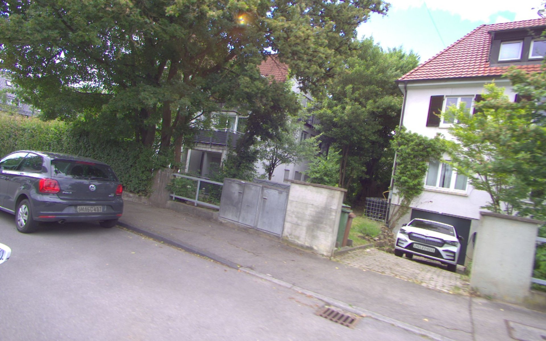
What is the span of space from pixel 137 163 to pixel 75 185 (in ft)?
13.7

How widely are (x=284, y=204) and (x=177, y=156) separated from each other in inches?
178

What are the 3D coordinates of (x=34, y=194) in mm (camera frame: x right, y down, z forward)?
(-4124, 266, 4829)

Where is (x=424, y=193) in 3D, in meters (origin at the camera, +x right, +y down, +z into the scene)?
(7.42, 0.75, 13.90)

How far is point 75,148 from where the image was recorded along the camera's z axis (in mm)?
10984

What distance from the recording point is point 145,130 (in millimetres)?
9812

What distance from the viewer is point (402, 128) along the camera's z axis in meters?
14.5

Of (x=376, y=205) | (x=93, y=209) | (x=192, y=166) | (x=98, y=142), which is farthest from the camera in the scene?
(x=192, y=166)

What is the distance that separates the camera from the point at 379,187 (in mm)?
23582

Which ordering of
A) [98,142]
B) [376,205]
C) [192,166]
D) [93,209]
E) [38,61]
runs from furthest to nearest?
1. [192,166]
2. [376,205]
3. [98,142]
4. [38,61]
5. [93,209]

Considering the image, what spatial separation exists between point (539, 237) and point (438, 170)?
34.6 ft

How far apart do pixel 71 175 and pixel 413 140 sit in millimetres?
14020

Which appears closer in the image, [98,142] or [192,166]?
[98,142]

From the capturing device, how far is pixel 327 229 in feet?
19.8

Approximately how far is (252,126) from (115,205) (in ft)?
18.2

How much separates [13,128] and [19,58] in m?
8.20

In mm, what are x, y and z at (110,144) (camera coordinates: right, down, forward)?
(-5784, -1127, 9888)

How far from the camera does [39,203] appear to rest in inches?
188

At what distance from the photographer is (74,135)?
11.2 m

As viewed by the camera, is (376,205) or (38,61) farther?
(376,205)

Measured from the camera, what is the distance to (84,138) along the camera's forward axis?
35.7 feet

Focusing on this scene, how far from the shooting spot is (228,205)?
24.7 feet

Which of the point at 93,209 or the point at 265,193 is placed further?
the point at 265,193
